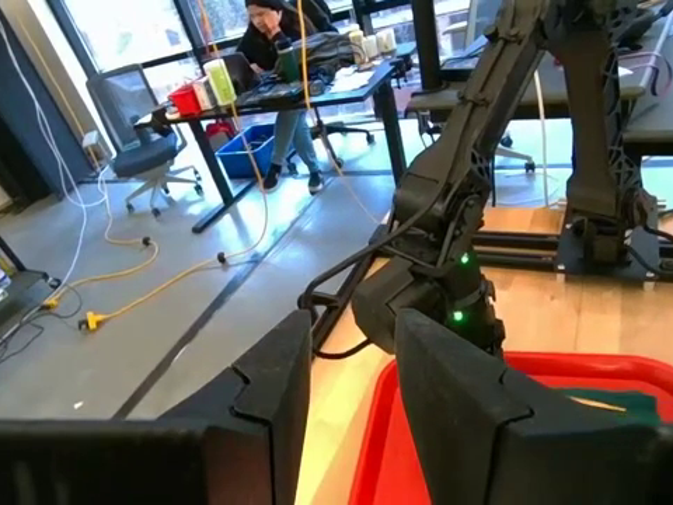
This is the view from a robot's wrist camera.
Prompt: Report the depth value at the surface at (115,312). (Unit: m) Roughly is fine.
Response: 2.50 metres

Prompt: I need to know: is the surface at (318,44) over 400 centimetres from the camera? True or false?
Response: False

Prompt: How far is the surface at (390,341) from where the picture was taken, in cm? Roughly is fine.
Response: 43 centimetres

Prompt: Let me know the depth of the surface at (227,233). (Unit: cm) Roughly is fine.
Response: 294 centimetres

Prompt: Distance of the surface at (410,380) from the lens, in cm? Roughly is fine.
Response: 10 centimetres

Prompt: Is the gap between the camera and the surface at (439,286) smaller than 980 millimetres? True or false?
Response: True

